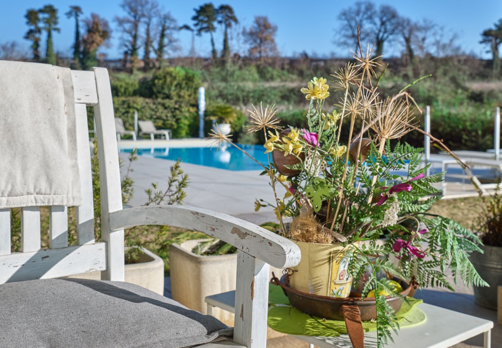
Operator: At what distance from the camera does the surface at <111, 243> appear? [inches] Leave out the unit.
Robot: 77.2
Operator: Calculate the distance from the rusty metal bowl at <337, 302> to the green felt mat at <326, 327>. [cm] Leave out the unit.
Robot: 5.9
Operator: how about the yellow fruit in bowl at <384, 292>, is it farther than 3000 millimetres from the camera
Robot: nope
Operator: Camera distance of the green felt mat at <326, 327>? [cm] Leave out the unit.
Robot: 167.8
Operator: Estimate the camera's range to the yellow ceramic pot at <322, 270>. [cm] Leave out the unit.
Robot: 168.1
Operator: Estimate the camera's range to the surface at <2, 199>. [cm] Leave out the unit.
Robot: 182.6
